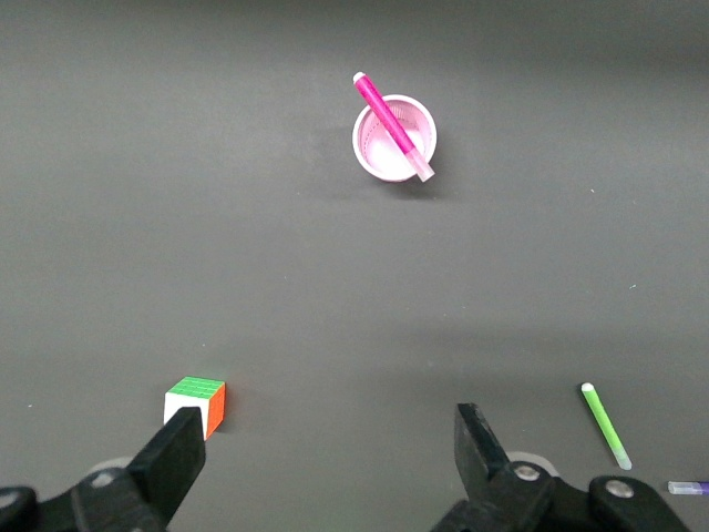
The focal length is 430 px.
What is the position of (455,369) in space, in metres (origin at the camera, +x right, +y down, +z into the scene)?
(0.134, 0.135, 0.586)

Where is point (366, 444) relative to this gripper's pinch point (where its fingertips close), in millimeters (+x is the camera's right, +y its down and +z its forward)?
(22, 186, 446)

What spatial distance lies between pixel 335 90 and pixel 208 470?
57.0 centimetres

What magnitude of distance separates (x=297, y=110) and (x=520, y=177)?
0.30 metres

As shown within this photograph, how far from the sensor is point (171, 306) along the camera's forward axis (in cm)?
60.6

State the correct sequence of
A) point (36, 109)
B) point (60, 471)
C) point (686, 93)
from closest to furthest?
point (686, 93) < point (36, 109) < point (60, 471)

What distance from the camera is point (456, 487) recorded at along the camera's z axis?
0.61 m

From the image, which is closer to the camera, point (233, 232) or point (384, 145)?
point (384, 145)

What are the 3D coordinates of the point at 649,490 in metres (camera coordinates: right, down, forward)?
(0.066, 0.050, 0.096)

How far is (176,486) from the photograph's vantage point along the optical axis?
0.427 ft

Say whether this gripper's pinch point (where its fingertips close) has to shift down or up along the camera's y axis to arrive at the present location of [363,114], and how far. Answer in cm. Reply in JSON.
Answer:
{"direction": "up", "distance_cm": 23.5}

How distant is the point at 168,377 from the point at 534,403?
518mm

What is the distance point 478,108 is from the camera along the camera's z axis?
0.54 metres

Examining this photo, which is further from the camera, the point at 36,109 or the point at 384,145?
the point at 36,109

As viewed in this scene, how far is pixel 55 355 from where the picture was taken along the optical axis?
63.0 cm

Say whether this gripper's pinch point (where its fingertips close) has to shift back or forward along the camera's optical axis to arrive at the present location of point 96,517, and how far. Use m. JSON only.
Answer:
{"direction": "back", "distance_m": 0.071}

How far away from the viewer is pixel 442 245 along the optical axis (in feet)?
1.86

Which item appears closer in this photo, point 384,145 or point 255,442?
point 384,145

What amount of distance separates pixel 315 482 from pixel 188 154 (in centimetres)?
49.7

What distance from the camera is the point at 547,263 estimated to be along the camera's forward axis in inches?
22.01

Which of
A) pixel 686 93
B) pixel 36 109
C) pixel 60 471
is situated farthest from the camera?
pixel 60 471

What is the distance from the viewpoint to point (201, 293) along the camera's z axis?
0.60m

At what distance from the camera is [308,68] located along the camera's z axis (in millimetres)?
550

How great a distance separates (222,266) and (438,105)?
357mm

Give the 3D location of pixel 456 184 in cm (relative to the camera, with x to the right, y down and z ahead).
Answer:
(12.8, -11.1, 55.5)

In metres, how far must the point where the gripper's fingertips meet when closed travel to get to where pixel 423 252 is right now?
0.43

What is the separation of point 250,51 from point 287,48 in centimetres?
4.8
